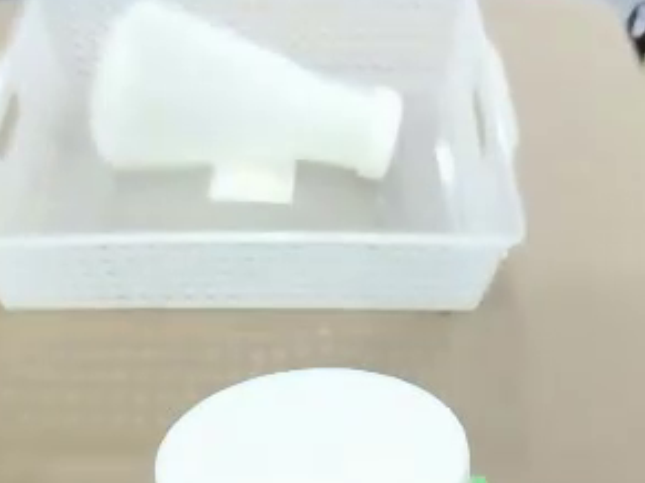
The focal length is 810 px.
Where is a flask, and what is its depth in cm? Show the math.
Position in the image: (236, 116)
Endpoints: (96, 71), (389, 165)
Size in pixels = √((389 - 96)² + (165 - 71)²) = 308 px
Real size ≈ 17.1 cm
Depth = focal length × real size / size in pixels = 810 × 17.1 / 308 = 45.0 cm
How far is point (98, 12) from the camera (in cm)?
46.9
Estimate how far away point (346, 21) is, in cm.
47.2
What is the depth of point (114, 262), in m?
0.38
